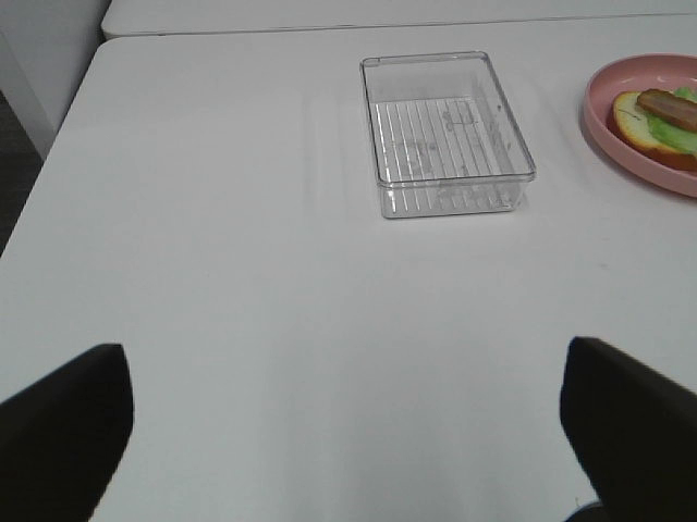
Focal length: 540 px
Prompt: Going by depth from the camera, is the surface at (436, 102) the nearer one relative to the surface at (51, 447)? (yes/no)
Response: no

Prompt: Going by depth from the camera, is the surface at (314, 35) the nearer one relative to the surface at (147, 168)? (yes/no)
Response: no

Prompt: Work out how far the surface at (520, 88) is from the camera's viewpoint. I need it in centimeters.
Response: 60.3cm

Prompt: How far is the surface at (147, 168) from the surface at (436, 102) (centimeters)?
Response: 30.9cm

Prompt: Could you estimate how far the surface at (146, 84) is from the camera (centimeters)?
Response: 61.8cm

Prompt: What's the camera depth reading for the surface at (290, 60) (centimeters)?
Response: 64.6cm

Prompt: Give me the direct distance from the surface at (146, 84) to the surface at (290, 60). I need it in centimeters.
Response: 16.7cm

